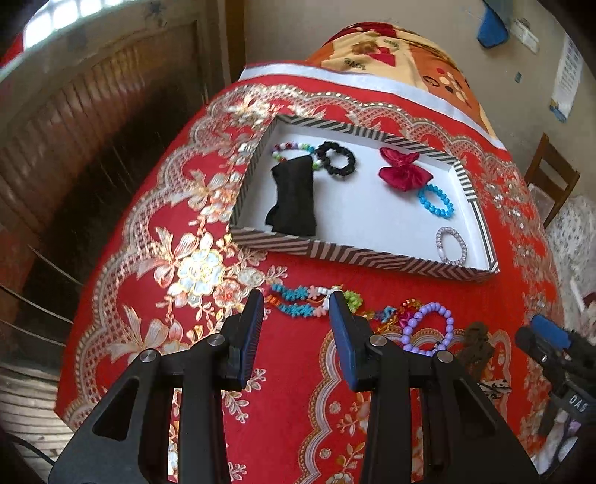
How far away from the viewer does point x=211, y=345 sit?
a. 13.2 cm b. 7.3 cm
b
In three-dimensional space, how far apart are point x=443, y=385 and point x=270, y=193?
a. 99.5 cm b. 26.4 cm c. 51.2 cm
b
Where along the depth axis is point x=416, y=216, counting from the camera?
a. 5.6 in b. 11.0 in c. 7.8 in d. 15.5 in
b
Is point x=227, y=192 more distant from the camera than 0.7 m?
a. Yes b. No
b
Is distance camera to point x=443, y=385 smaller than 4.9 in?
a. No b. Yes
b
